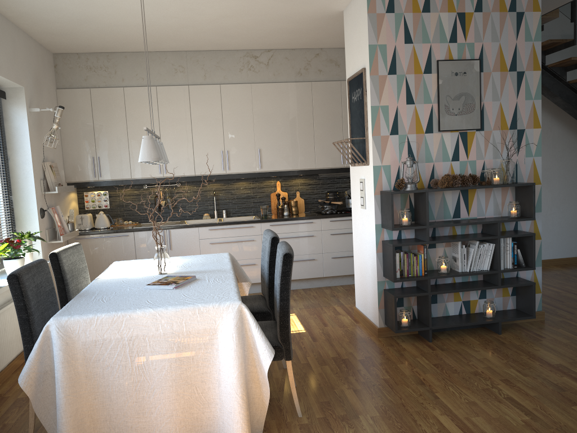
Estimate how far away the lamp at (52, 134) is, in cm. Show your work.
Edge pixels: (55, 107), (55, 148)
Physical size: about 38.6 cm
Apparent size = 148 - 107 = 41 px
Focal length: about 500 px
Distance from the camera = focal length * physical size / apparent size = 500 * 38.6 / 41 = 470.7 cm
